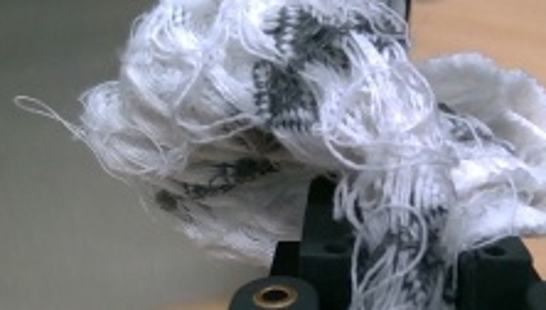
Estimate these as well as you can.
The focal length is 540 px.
Question: Estimate how far from the lens the spot at column 210, row 126 is. Use inches. Tell me briefly.
Answer: Approximately 3.8 inches.

Question: Estimate how far from the lens the spot at column 325, row 92 is. Use inches. Tell me briefly.
Answer: Approximately 3.5 inches.

Question: Estimate how far from the lens the spot at column 394, row 30 is. Use inches. Tell me briefly.
Answer: Approximately 3.7 inches.

Question: Estimate how far from the lens the spot at column 394, row 111 is. Use inches. Tell me briefly.
Answer: Approximately 3.3 inches.

Question: Estimate how far from the lens the spot at column 82, row 232 is. Use inches. Tell me briefly.
Answer: Approximately 8.9 inches.

